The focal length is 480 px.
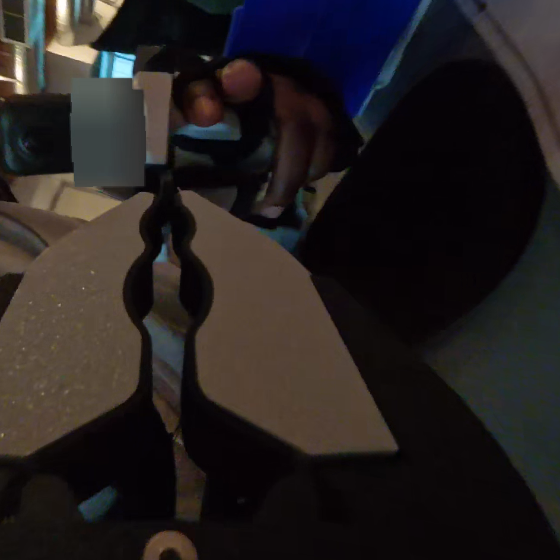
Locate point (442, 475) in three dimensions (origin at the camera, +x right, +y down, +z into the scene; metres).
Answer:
(0.019, 0.024, 0.070)

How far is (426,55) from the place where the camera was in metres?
0.29

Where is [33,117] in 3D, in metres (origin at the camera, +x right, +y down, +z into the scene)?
(-0.135, -0.089, 0.229)

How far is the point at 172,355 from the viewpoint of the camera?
1.263 feet

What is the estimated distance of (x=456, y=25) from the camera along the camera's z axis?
272mm

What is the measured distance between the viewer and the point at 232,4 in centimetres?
79.5

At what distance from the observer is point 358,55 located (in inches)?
12.50

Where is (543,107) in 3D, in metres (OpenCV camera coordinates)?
(0.093, -0.066, 0.198)

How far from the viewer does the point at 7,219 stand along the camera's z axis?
14.94 inches

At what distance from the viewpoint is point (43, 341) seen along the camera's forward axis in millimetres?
74

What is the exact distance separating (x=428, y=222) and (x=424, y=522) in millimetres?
177

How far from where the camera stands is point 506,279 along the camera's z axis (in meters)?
0.20

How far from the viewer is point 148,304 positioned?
10.2cm
